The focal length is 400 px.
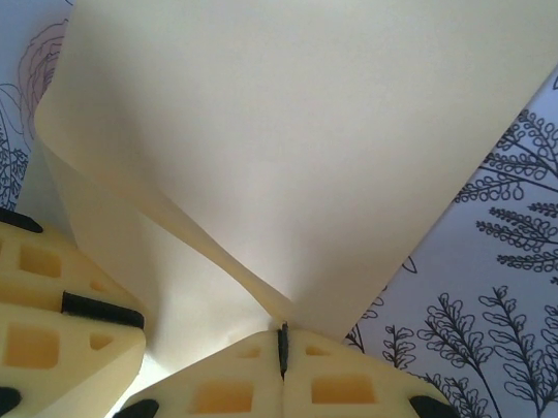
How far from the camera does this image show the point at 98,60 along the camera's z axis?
99mm

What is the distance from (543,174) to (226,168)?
62mm

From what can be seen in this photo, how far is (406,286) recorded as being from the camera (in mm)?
82

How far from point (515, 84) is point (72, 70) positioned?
0.101 meters

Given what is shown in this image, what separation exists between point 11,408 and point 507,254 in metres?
0.089

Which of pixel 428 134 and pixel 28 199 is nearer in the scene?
pixel 428 134

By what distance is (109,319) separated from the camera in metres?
0.103

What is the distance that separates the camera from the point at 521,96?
67mm

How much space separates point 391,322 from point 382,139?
0.038 meters

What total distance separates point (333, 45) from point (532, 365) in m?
0.072

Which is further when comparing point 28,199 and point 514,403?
point 28,199

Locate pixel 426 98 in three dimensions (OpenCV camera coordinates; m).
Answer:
(0.027, -0.020, 0.073)

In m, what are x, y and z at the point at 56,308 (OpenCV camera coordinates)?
(-0.053, 0.023, 0.095)

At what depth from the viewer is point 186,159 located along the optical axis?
96mm

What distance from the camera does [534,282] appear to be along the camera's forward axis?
0.073m

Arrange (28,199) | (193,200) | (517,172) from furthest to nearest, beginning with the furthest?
(28,199) > (193,200) > (517,172)

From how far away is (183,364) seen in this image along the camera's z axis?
11.0 cm

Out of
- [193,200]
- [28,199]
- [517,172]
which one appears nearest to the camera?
[517,172]

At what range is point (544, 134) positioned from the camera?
6.7cm

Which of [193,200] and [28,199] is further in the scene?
[28,199]

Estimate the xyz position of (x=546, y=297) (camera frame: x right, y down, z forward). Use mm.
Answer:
(48, 16, 73)

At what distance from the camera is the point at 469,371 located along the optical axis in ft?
0.267

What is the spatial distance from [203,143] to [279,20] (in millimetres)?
32
